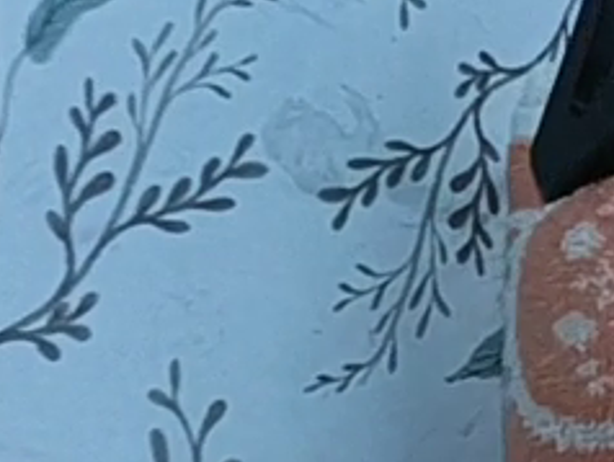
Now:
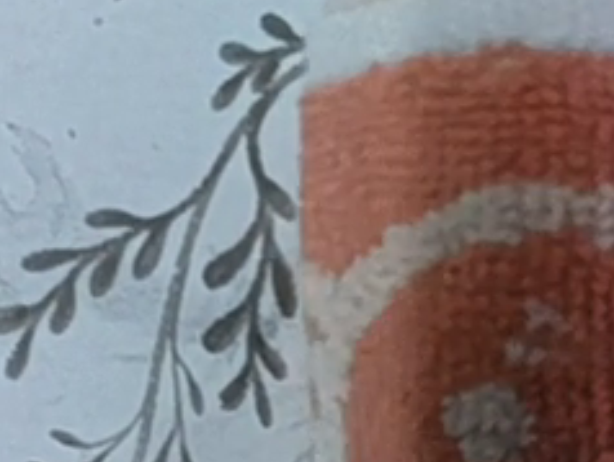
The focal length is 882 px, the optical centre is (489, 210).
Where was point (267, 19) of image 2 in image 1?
[482, 54]
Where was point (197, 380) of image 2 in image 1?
[444, 244]
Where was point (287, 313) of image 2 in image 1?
[494, 212]
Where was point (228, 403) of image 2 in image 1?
[460, 259]
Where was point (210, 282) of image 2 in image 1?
[453, 189]
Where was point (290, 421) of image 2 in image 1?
[493, 275]
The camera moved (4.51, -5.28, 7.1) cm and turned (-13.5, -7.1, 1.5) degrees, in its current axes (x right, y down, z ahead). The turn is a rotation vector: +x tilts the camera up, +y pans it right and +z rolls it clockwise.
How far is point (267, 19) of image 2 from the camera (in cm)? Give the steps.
Same point in image 1: (482, 54)
Lens distortion: too large to triangulate
Estimated depth: about 9.9 cm
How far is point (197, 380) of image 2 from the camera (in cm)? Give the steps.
Same point in image 1: (444, 244)
Lens distortion: too large to triangulate
Estimated depth: about 9.5 cm
